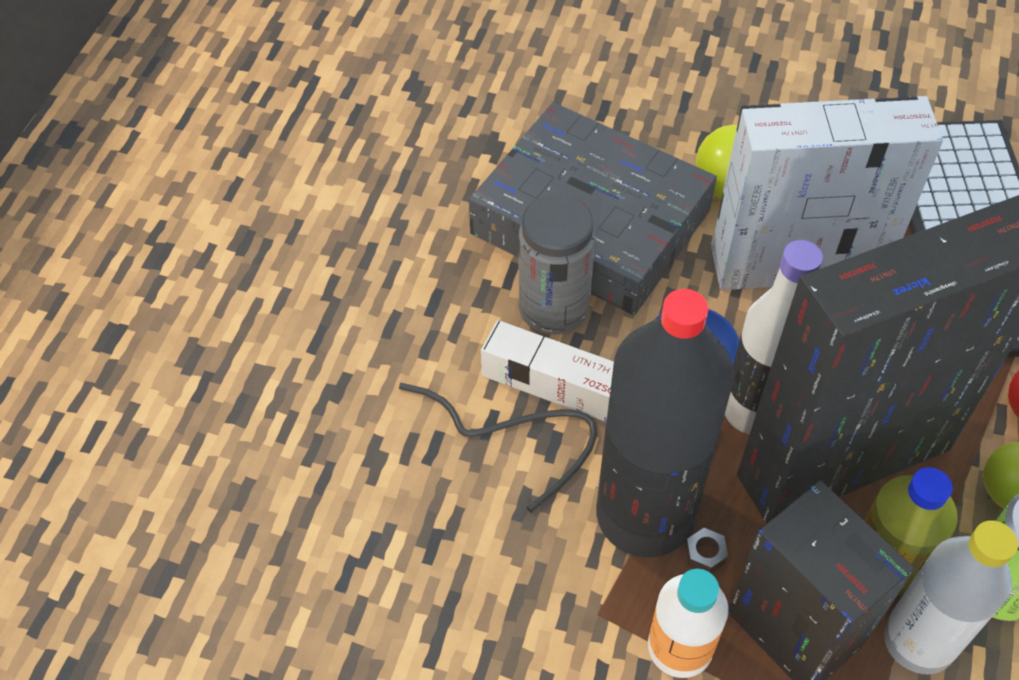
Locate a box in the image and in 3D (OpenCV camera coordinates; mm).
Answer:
(817, 584), at (220, 175, 870)

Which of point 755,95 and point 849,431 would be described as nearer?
point 849,431

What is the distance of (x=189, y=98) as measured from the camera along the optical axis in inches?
54.09

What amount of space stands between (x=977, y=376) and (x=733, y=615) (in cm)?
28.1

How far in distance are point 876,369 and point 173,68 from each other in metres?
0.90

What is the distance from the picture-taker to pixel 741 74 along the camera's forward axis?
1.39 m

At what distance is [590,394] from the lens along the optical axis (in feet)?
3.63

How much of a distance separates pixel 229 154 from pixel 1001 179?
0.82m

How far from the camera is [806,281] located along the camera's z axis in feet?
2.79

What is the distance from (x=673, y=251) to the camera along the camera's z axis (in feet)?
3.99

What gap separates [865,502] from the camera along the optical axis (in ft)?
3.56

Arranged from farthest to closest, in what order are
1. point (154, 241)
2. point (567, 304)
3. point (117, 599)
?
point (154, 241), point (567, 304), point (117, 599)

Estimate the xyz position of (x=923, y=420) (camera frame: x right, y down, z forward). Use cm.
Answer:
(34.7, 6.8, 102.0)

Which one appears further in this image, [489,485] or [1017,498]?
[489,485]

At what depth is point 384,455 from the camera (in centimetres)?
111.5

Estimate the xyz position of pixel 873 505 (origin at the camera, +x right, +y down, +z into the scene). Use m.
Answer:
(0.294, 0.134, 0.983)

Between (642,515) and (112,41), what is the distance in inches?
34.41

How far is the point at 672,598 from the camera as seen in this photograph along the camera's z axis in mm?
927
